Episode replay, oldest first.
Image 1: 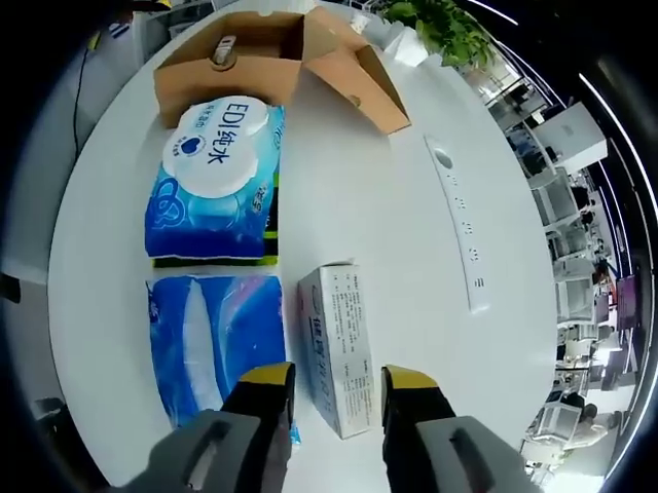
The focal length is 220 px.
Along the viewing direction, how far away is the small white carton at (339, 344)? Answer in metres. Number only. 0.122
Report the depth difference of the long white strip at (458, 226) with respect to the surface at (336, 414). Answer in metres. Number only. 0.166
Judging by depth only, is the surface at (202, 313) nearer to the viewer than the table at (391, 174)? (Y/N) Y
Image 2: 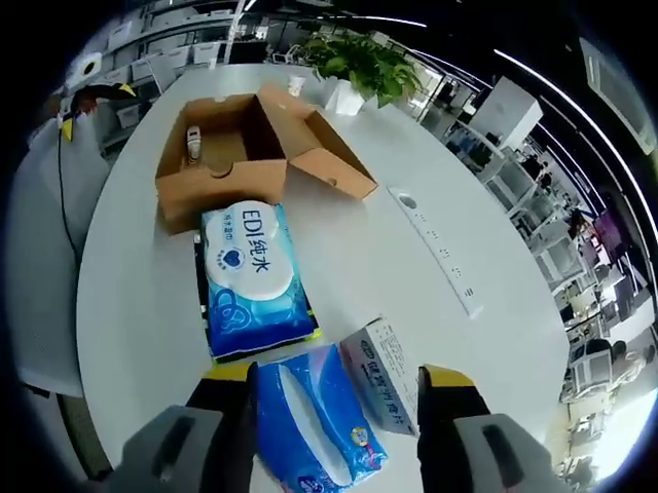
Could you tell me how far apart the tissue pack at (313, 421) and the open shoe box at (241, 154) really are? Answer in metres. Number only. 0.414
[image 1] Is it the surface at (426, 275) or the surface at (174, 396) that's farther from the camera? surface at (426, 275)
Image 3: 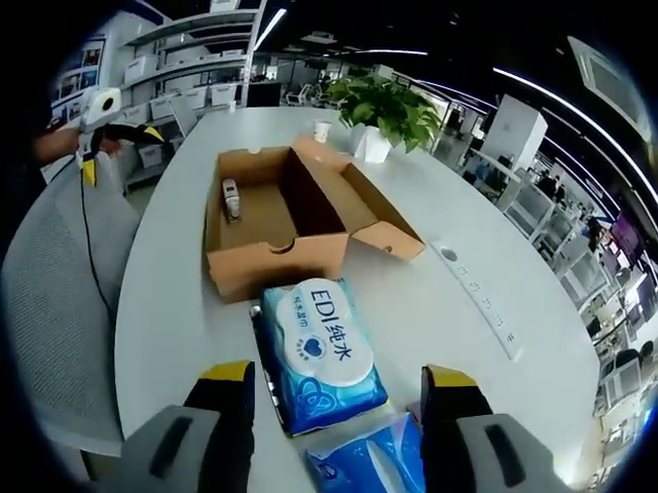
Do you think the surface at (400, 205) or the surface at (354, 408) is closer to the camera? surface at (354, 408)
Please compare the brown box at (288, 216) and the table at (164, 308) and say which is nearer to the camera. table
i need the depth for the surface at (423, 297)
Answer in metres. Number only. 0.318
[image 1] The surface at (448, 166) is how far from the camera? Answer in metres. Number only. 0.310
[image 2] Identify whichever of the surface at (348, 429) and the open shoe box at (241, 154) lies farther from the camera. open shoe box at (241, 154)
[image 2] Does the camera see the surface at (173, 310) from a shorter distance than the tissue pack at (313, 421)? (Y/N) N
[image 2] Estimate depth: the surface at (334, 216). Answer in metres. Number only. 0.321
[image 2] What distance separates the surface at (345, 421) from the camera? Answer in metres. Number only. 0.136
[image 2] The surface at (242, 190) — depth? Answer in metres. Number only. 0.222
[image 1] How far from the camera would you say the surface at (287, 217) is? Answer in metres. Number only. 0.192
